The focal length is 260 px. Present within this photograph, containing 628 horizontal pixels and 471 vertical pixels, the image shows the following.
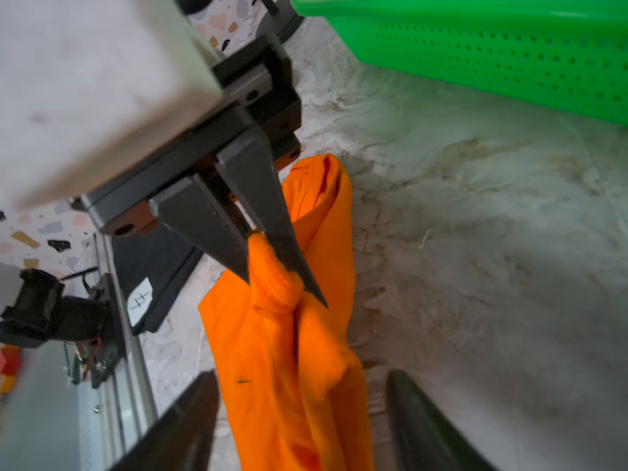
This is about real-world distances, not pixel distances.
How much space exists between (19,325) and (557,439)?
21.29 inches

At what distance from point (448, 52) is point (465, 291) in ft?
0.55

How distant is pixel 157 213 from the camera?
94 mm

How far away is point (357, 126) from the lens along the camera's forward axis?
0.946 ft

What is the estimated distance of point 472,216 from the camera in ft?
0.64

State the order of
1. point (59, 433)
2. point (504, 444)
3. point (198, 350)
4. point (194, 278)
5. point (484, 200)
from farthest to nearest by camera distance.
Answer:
1. point (59, 433)
2. point (194, 278)
3. point (198, 350)
4. point (484, 200)
5. point (504, 444)

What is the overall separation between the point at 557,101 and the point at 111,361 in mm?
553

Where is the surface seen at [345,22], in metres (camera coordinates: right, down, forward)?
(0.030, -0.192, 0.254)

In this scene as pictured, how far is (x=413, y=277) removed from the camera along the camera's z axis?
0.662 ft

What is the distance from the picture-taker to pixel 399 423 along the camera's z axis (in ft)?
0.28

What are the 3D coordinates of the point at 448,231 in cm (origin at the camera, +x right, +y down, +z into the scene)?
(10.0, -0.3, 20.1)

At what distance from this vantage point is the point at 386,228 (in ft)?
0.75

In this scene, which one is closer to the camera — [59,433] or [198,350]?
[198,350]

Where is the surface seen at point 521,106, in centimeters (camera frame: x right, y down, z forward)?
(15.6, -9.1, 20.5)

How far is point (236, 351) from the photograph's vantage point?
23.3 cm

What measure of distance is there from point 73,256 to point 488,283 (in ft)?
2.79

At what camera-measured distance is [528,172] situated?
187mm

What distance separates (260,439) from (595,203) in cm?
26.0

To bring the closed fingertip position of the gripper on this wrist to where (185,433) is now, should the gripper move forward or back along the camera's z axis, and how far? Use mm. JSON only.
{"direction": "back", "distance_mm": 26}

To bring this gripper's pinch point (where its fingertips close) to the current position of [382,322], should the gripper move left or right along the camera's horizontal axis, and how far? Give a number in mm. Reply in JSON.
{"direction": "right", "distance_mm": 55}

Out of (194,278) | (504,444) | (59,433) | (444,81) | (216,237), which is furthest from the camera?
(59,433)

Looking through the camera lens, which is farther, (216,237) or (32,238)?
(32,238)

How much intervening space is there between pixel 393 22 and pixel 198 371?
358 millimetres

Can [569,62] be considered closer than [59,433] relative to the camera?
Yes

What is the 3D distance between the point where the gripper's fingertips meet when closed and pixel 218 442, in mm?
211

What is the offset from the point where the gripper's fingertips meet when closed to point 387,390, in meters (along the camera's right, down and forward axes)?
(0.031, 0.004, 0.005)

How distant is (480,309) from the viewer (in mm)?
174
